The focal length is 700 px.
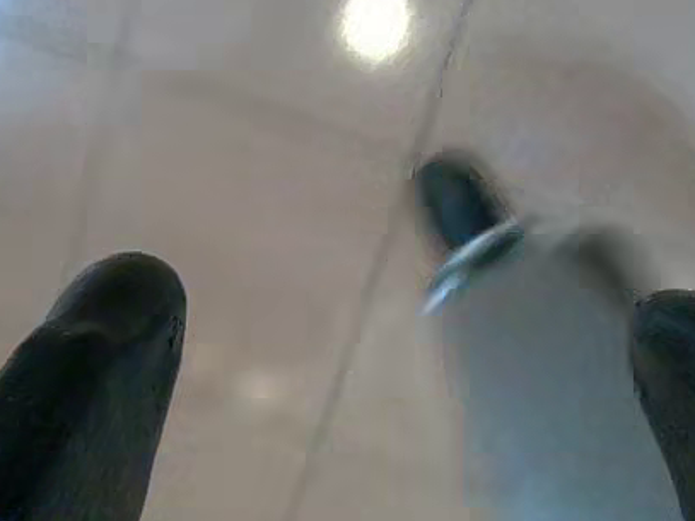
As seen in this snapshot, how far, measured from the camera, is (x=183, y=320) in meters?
0.105

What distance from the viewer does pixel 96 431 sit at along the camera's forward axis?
0.070 m

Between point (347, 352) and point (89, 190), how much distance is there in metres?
0.298

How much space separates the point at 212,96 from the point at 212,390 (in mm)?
293

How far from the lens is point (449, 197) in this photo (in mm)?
630

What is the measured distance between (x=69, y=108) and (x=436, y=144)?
35.1cm

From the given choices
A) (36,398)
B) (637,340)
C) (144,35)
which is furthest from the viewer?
(144,35)

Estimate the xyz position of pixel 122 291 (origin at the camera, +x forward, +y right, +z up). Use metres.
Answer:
(0.090, -0.029, -0.004)

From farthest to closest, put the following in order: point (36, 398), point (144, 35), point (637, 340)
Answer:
point (144, 35) → point (637, 340) → point (36, 398)

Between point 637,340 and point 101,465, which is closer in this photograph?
point 101,465

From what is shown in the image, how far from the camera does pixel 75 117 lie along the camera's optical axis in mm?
669

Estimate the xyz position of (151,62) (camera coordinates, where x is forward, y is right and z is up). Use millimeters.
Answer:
(645, -181, 183)

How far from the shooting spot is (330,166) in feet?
2.111

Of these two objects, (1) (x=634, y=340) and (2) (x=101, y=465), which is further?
(1) (x=634, y=340)

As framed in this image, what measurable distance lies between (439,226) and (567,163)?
0.127 metres

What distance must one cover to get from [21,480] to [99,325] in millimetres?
23

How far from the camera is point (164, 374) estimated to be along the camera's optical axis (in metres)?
0.096

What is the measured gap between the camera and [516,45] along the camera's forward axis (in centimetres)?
60.1

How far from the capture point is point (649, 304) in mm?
99

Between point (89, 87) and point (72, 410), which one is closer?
point (72, 410)

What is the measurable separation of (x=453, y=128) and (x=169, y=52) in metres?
0.269

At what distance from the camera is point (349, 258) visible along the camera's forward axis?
0.659 meters

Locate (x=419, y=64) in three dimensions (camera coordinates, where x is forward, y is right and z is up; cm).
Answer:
(61.6, 6.5, 17.5)
